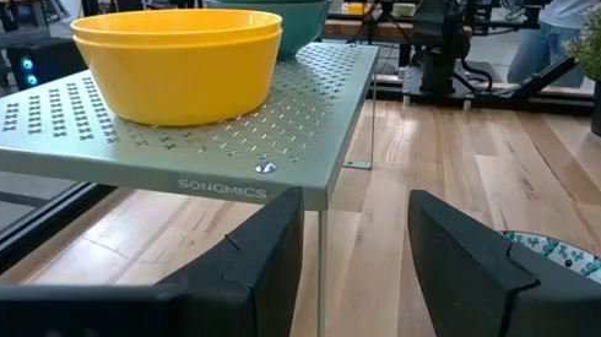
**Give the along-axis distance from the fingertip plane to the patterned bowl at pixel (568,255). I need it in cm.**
14.0 cm.

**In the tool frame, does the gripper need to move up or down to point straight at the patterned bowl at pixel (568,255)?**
Down.

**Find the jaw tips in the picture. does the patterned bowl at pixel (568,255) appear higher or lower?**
Lower.

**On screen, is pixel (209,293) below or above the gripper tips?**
Below.

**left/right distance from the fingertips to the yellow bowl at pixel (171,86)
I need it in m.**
Left: 0.094 m.

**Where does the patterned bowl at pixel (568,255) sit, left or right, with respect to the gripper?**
Right.

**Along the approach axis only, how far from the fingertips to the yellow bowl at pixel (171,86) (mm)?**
110 mm.

